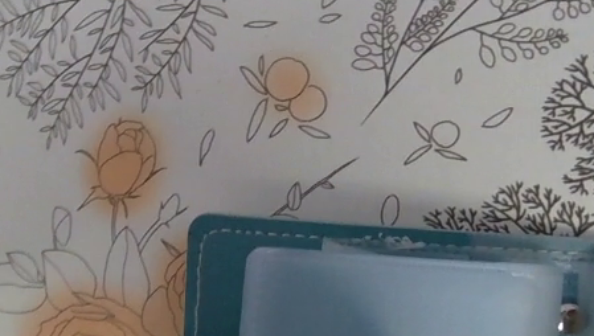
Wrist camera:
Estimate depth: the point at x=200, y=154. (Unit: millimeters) about 136 millimeters
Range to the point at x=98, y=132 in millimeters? about 140 millimeters
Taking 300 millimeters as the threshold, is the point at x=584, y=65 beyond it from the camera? nope
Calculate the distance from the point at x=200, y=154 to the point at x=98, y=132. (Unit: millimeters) about 28 millimeters
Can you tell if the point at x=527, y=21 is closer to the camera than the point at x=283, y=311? nope
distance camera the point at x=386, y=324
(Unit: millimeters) about 109 millimeters
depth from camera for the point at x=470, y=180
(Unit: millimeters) about 127 millimeters
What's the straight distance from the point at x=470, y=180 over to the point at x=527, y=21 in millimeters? about 34 millimeters
